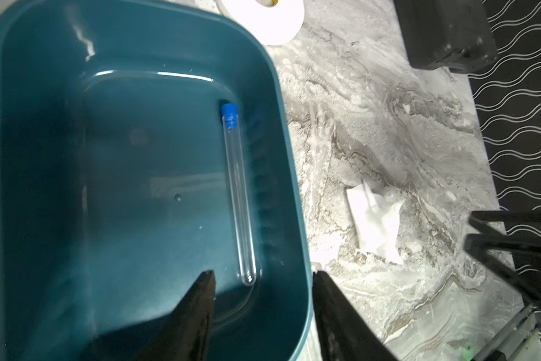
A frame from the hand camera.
Along the gripper's pointing direction, the teal tray at (290,170) lies ahead of the fingertips by 8 cm.
The TCP, moving up or down in the tool frame to center on the teal tray at (290,170), needs to go 1 cm up.
The TCP must translate sideways to align with the teal tray at (290,170), by 2 cm to the right.
